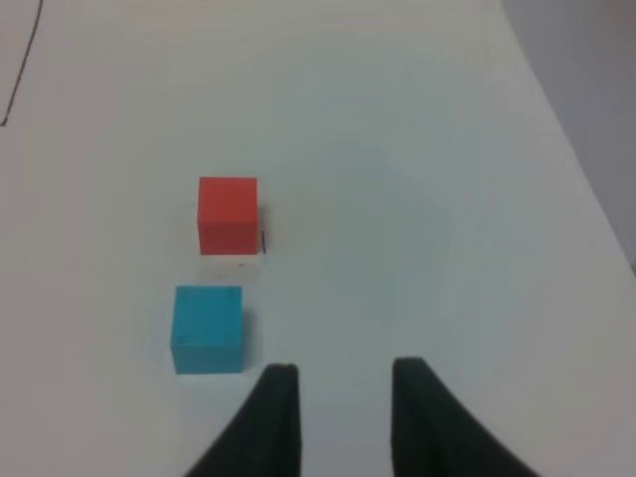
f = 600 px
### Pixel 106,273 and pixel 102,103: which of them is farther from the lens? Tell me briefly.
Pixel 102,103 is farther.

### Camera distance of pixel 45,45 in centimeters? Tell me briefly.
Maybe 56.8 cm.

### How far does pixel 286,155 lie from the point of view of this shot in centimeters? Tell me briefly.
The camera is 50.9 cm from pixel 286,155.

### From the camera, how far is pixel 172,82 in centimeters? Tell me briefly.
55.2 cm from the camera.

### Is pixel 173,326 nearer than 20 cm to the camera or not? True or false?
false

### Tell me the distance between the camera and pixel 363,391. (Unit: centimeters) Tell me briefly.
It's roughly 38.3 cm from the lens.

### Work out how far pixel 102,103 is from pixel 363,391. (Unit: centimeters) Tell me briefly.
Straight line: 33.4 cm.

